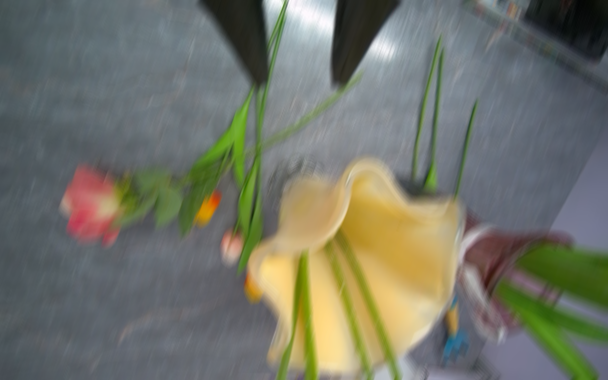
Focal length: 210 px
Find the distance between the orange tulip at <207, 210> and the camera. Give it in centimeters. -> About 29.0 centimeters from the camera.
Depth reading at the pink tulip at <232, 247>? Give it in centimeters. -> Estimated at 31.7 centimeters.
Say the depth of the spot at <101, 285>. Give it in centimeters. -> Somewhere near 32.5 centimeters.
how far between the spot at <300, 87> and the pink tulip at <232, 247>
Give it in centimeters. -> ~23.8 centimeters
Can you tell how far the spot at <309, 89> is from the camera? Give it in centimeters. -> Estimated at 30.4 centimeters.
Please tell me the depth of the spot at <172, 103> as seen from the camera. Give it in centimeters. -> Somewhere near 27.4 centimeters.
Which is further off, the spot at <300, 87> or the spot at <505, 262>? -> The spot at <300, 87> is the farther one.
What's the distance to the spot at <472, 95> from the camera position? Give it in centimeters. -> Close to 36.3 centimeters.
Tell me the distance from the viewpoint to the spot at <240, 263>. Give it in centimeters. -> The spot at <240, 263> sits about 32.6 centimeters away.
